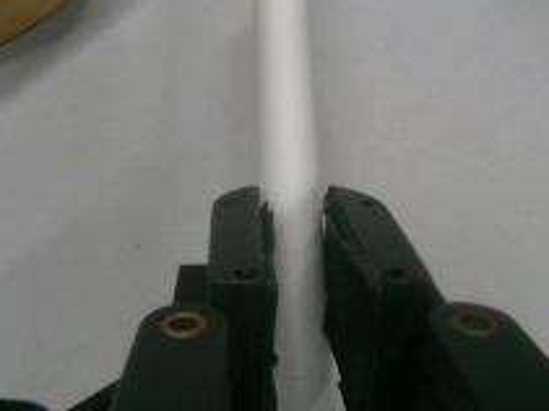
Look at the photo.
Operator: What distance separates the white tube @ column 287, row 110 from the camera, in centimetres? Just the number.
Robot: 9.9
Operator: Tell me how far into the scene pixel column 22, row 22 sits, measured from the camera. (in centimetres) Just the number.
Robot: 14.9
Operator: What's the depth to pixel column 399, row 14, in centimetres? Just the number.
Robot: 18.1
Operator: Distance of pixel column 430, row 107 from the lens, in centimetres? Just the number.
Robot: 17.0
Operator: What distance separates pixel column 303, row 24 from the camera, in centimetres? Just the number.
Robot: 11.1
